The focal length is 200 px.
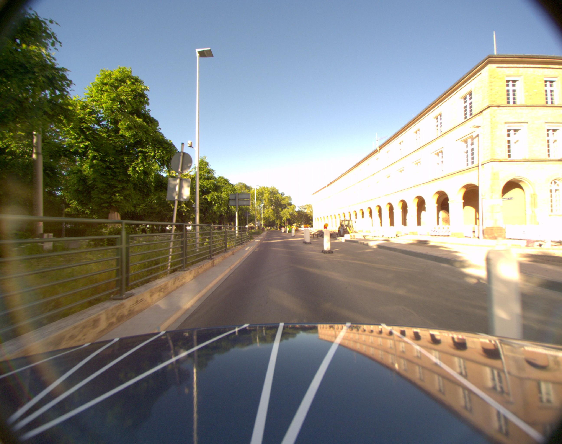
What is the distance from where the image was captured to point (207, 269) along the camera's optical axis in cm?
637

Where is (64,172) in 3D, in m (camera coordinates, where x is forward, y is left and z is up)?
(13.77, 15.16, 3.61)

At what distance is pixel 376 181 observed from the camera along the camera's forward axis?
32.7m

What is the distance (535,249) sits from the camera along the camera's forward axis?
10.6 m

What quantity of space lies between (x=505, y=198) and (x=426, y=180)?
639 cm

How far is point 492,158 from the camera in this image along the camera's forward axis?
14.8 metres

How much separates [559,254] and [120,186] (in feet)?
77.3

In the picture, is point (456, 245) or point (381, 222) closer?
point (456, 245)

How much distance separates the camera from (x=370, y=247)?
12522mm

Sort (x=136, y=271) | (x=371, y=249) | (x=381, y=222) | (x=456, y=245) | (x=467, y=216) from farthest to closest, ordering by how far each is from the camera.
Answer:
(x=381, y=222)
(x=467, y=216)
(x=456, y=245)
(x=371, y=249)
(x=136, y=271)

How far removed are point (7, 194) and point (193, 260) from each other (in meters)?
14.8

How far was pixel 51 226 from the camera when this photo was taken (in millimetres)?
25561

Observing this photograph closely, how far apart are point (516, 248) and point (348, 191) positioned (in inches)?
1370

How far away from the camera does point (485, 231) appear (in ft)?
49.7

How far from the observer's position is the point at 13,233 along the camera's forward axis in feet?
6.53

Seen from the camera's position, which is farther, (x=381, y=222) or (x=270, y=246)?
(x=381, y=222)

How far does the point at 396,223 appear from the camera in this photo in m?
27.4

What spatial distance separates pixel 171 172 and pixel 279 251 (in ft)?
26.8

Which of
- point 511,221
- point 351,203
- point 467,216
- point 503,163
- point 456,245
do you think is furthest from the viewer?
point 351,203

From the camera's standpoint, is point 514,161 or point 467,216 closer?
point 514,161

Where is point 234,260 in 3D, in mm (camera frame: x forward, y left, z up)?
(8827, 2136, -1597)

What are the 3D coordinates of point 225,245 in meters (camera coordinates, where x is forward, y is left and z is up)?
(10.87, 3.13, -1.18)

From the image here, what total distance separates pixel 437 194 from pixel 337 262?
19.1 metres
